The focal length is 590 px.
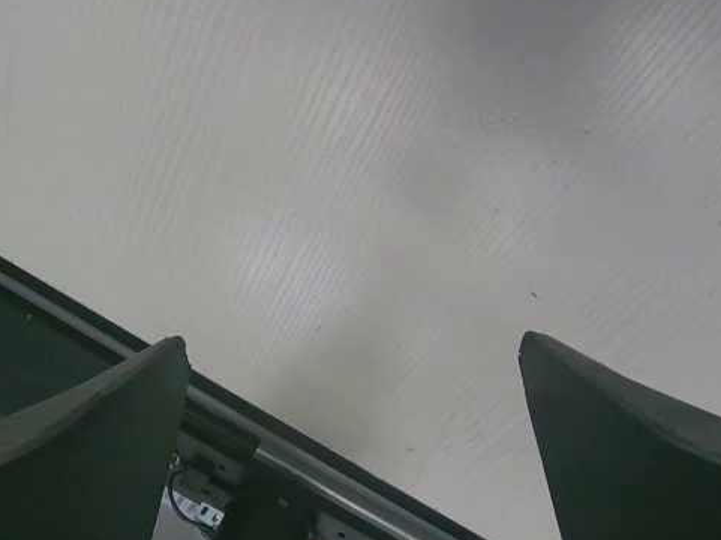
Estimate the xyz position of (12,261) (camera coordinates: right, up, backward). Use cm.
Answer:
(-22.7, 0.5, -37.4)

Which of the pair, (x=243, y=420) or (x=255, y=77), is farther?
(x=243, y=420)

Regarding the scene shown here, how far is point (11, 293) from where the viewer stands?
1.297ft

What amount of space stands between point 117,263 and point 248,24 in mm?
172

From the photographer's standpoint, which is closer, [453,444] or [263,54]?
[263,54]

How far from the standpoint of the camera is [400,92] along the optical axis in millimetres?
245

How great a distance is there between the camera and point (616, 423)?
0.10 m

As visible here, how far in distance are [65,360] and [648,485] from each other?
42.5 centimetres

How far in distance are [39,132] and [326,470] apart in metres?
0.28

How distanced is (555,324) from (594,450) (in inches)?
7.55

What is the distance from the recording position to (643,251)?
255 mm

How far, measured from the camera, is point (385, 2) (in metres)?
0.23

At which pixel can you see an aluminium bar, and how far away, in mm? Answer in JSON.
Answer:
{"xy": [370, 509], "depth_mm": 410}

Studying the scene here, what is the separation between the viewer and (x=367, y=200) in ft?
0.91

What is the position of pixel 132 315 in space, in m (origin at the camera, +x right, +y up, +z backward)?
(-0.147, -0.029, -0.370)

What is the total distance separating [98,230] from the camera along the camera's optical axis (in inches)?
13.23

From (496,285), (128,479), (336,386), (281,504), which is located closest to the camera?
(128,479)

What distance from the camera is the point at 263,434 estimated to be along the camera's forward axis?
0.40 m
